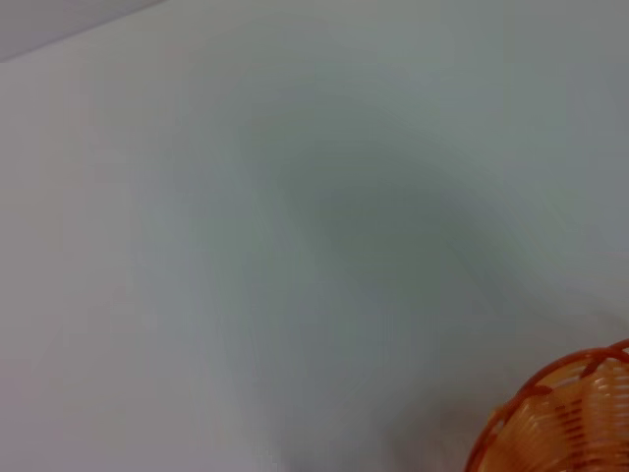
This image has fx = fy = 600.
Q: Which one is farther, camera-wise: the surface at 106,309 or the surface at 278,164?
A: The surface at 278,164.
Q: how far past the surface at 212,317 is the surface at 338,189, depth-wise
A: Approx. 4.0 cm.
Q: Camera distance of the surface at 467,87?
A: Approx. 32.5 cm.
Q: What's the as-the-crow-flies distance from the surface at 599,151 to the surface at 338,189?
A: Approx. 14.2 cm.
Q: what is distance between the surface at 150,52 and the surface at 278,164
A: Approx. 9.3 cm.
Q: How far back from the lens is the surface at 150,52?
A: Approx. 30.8 cm.
Q: Please report the distance between the lens and the surface at 599,151.
A: Approx. 31.3 cm.
